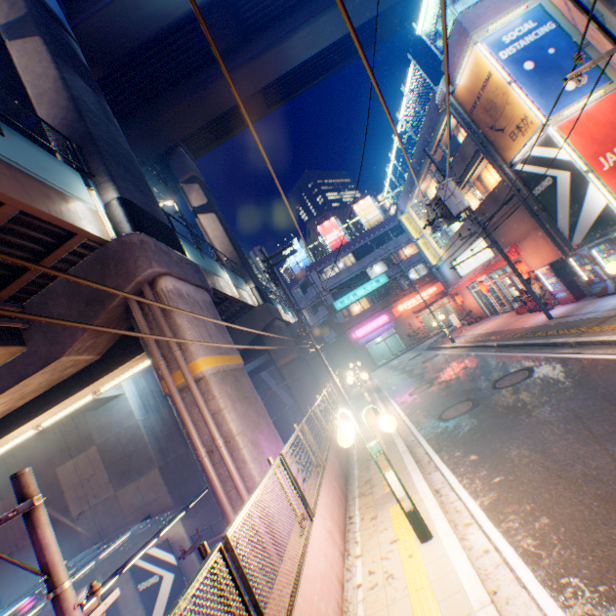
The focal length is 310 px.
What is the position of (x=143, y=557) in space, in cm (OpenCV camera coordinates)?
(-883, 1346, 1694)

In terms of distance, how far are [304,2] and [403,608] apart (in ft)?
103

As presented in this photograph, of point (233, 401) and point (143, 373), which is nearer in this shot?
point (233, 401)

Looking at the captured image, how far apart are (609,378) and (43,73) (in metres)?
19.1

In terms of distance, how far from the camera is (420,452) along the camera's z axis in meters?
8.78

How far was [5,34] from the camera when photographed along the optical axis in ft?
37.4

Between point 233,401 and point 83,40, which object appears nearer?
point 233,401

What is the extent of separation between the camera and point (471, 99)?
1418 cm

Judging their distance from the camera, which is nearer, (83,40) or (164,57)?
(83,40)

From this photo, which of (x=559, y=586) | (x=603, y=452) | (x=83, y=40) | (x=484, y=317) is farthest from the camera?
(x=484, y=317)

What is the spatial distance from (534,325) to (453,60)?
41.7 ft

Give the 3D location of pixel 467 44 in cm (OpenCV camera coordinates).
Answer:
(669, -1107, 1304)

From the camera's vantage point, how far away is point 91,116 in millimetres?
11023

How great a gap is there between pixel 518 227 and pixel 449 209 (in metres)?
5.06

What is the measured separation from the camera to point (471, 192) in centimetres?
2002

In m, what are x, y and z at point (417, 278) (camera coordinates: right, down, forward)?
(14.01, -3.75, 39.88)

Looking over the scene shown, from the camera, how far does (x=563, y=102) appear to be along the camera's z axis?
38.5 feet

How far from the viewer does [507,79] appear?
12.1 meters

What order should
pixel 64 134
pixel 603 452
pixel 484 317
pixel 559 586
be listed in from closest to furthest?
1. pixel 559 586
2. pixel 603 452
3. pixel 64 134
4. pixel 484 317

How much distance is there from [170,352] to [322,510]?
18.6 ft

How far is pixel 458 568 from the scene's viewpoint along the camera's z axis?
419 centimetres

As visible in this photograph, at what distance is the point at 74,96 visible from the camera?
10.8m

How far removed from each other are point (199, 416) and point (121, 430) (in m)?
14.0
